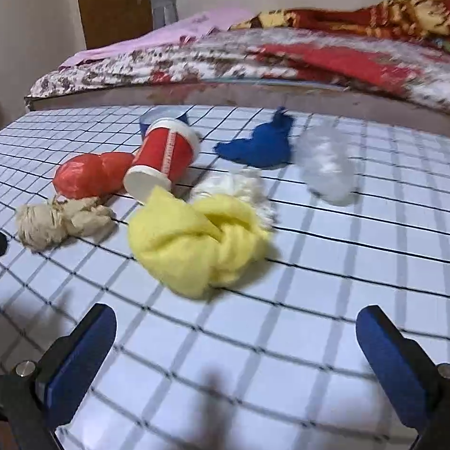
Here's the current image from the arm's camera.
Quick question, how long is the red paper cup at (169,148)?
approximately 9.9 cm
The red paper cup at (169,148) is how far from the red bag at (85,176)?
approximately 9.9 cm
